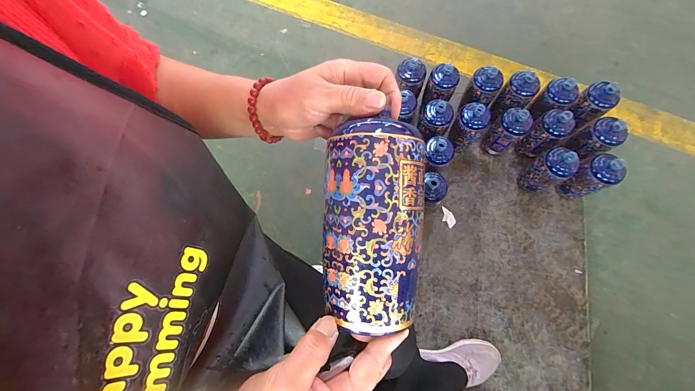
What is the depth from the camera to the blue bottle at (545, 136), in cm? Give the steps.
Edges: (516, 153), (572, 112)
Actual size across the view ≈ 18.9 cm
Apparent size = √((572 − 516)² + (153 − 112)²) = 69 px
Focal length ≈ 300 px
Depth = focal length × actual size / apparent size = 300 × 18.9 / 69 = 82.2 cm
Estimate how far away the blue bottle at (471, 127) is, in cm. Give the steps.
Edges: (487, 107), (454, 149)
Actual size across the view ≈ 15.0 cm
Apparent size = √((487 − 454)² + (149 − 107)²) = 53 px
Depth = focal length × actual size / apparent size = 300 × 15.0 / 53 = 84.9 cm
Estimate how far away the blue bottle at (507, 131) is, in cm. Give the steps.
Edges: (482, 149), (529, 112)
Actual size across the view ≈ 17.0 cm
Apparent size = √((529 − 482)² + (149 − 112)²) = 60 px
Depth = focal length × actual size / apparent size = 300 × 17.0 / 60 = 85.0 cm
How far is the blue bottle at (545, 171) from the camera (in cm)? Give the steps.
Edges: (518, 184), (577, 155)
Actual size across the view ≈ 17.8 cm
Apparent size = √((577 − 518)² + (184 − 155)²) = 66 px
Depth = focal length × actual size / apparent size = 300 × 17.8 / 66 = 80.9 cm
